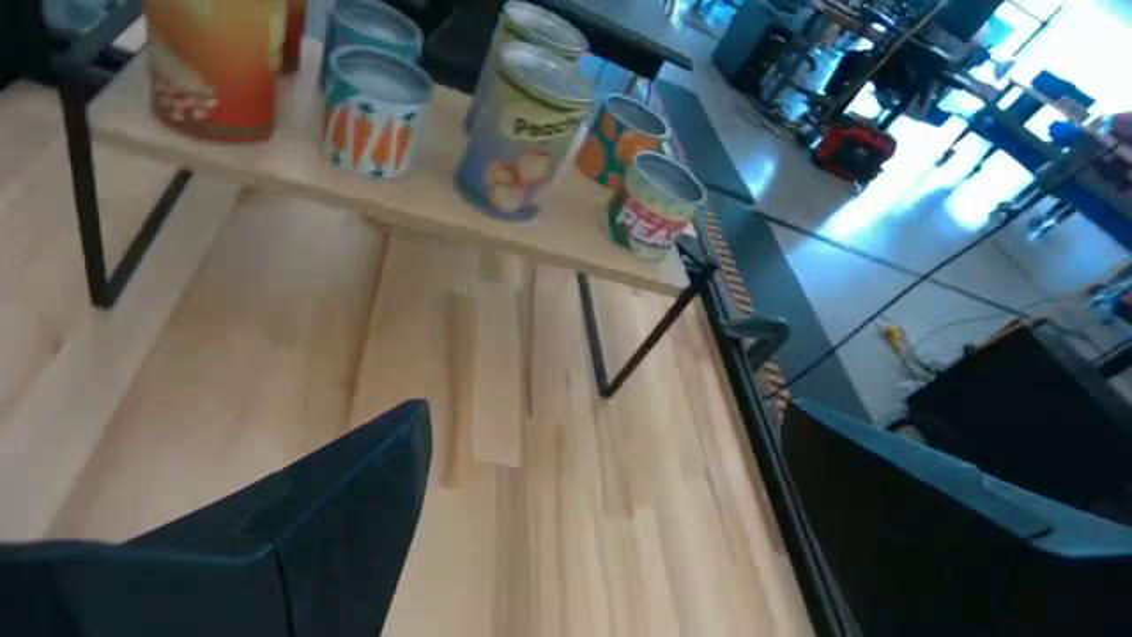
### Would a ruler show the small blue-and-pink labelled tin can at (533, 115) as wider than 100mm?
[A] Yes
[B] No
B

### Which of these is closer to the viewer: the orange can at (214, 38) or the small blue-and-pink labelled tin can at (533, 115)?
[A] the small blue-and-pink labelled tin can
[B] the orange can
B

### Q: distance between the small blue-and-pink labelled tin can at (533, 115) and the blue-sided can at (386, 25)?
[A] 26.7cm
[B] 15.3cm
B

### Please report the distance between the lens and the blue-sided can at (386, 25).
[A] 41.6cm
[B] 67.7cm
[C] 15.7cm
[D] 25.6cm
A

